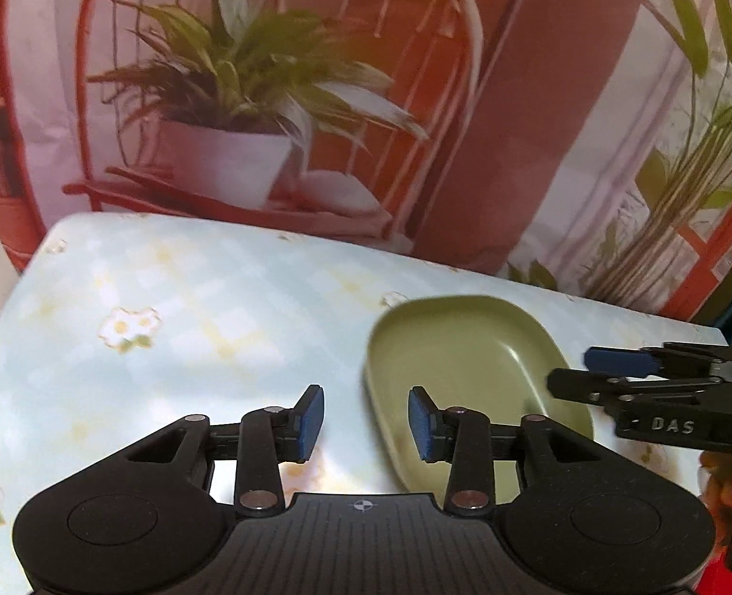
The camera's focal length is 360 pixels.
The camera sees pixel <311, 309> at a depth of 0.250 meters.
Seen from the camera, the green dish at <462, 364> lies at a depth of 0.233 meters.
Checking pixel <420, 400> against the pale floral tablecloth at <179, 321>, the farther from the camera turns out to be the pale floral tablecloth at <179, 321>.
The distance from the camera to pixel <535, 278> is 0.414 meters.
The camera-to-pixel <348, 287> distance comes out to 0.273 meters.
